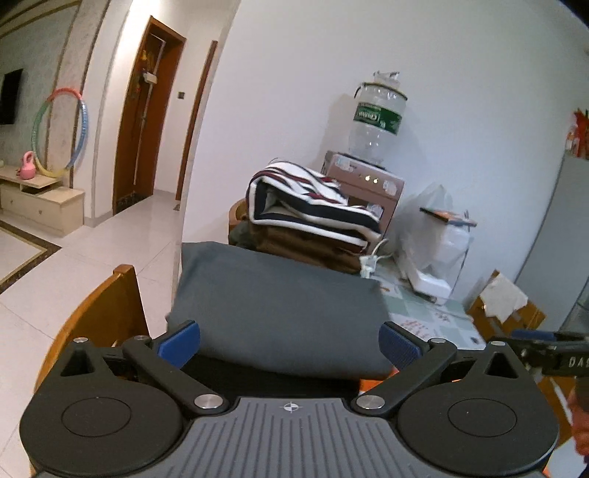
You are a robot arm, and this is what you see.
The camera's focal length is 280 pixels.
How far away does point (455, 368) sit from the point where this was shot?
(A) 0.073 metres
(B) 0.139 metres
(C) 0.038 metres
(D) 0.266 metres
A
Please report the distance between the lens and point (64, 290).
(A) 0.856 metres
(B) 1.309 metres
B
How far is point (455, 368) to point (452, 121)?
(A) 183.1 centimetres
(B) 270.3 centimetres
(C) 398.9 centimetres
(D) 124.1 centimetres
D
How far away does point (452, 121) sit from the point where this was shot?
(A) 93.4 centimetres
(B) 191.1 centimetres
A
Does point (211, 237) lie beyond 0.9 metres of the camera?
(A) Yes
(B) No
A
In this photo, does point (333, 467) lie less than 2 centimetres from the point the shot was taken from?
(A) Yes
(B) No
B
